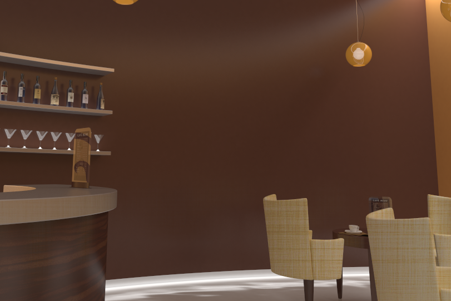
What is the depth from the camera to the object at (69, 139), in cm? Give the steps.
Opposite edges: (70, 133), (70, 150)
Real span across the line of sight ≈ 17.7 cm
Span in the image = 150 − 133 = 17 px
Focal length ≈ 490 px
Distance = focal length × real span / span in the image = 490 × 17.7 / 17 = 510.2 cm
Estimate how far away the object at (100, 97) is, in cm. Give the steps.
Opposite edges: (101, 83), (99, 109)
Real span across the line of sight ≈ 28.4 cm
Span in the image = √((101 − 99)² + (109 − 83)²) = 26 px
Distance = focal length × real span / span in the image = 490 × 28.4 / 26 = 535.2 cm
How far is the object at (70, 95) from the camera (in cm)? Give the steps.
Opposite edges: (71, 80), (69, 107)
Real span across the line of sight ≈ 27.5 cm
Span in the image = √((71 − 69)² + (107 − 80)²) = 27 px
Distance = focal length × real span / span in the image = 490 × 27.5 / 27 = 499.1 cm
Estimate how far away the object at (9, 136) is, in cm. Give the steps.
Opposite edges: (14, 129), (7, 147)
Real span across the line of sight ≈ 18.5 cm
Span in the image = √((14 − 7)² + (147 − 129)²) = 19 px
Distance = focal length × real span / span in the image = 490 × 18.5 / 19 = 477.1 cm
